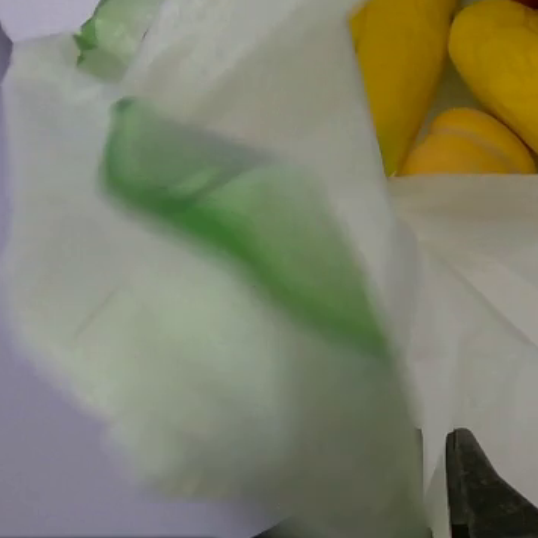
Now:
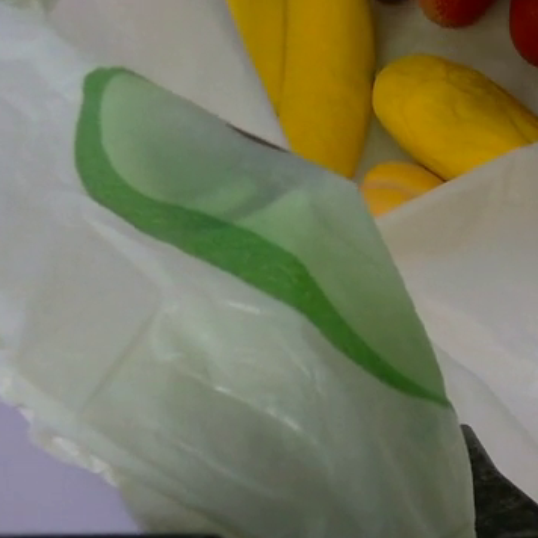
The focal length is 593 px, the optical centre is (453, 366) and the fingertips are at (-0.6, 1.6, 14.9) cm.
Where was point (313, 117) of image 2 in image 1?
[392, 49]
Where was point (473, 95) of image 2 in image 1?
out of view
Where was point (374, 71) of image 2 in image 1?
[453, 11]
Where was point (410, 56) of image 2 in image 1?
[490, 0]
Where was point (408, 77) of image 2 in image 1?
[486, 20]
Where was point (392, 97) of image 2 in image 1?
[468, 39]
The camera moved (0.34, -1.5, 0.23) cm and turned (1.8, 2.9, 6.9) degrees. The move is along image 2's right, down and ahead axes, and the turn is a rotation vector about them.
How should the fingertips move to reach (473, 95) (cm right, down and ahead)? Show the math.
Match in image 1: out of view, so can't triangulate
Depth ≈ 23.8 cm
Right of the camera = (x - centre x) × depth / focal length = (473 - 453) × 23.8 / 593 = 0.8 cm
Down from the camera = (y - centre y) × depth / focal length = (95 - 366) × 23.8 / 593 = -10.9 cm
From the fingertips = (right, down, depth) - fingertips = (0.8, -10.9, 23.8) - (-0.6, 1.6, 14.9) = (1.4, -12.5, 8.9) cm
Would the fingertips close on that exact spot? no
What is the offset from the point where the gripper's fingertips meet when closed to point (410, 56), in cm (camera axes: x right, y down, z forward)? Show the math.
Match in image 1: (490, 0)
Lens distortion: small
Corrected for the turn = (490, 0) rotated by (-1.8, -2.9, -6.9) degrees = (417, 25)
Parallax in y = 25 - 56 = -31 px
Pixels from centre = 25 - 366 = -341 px
Depth = (focal length × move down - pixels from centre × move ahead) / parallax = (593 × (-1.5) - (-341) × 0.23) / (-31) = (-889.5 - (-78.43)) / (-31) = -811.07 / (-31) = 26.2 cm
Right of the camera = (x - centre x) × depth / focal length = (410 - 453) × 26.2 / 593 = -1.9 cm
Down from the camera = (y - centre y) × depth / focal length = (56 - 366) × 26.2 / 593 = -13.7 cm
From the fingertips = (right, down, depth) - fingertips = (-1.9, -13.7, 26.2) - (-0.6, 1.6, 14.9) = (-1.3, -15.3, 11.3) cm
Would the fingertips close on that exact spot? no
